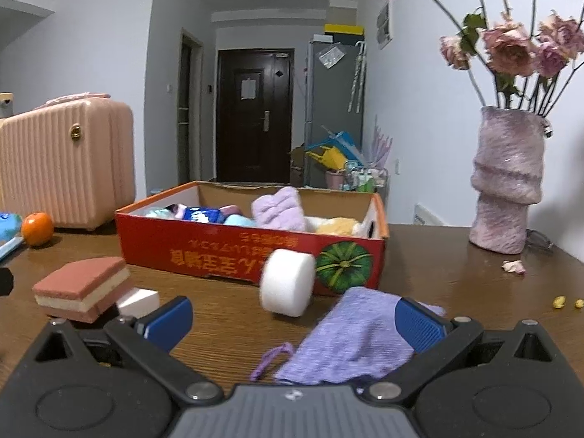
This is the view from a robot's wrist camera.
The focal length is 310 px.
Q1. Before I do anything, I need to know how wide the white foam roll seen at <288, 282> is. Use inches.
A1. 2 inches

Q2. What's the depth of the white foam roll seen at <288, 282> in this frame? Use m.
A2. 0.26 meters

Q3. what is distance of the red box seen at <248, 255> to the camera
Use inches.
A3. 13 inches

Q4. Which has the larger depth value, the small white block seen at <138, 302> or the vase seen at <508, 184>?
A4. The vase

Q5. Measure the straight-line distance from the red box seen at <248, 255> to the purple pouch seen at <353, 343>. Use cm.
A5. 16 centimeters

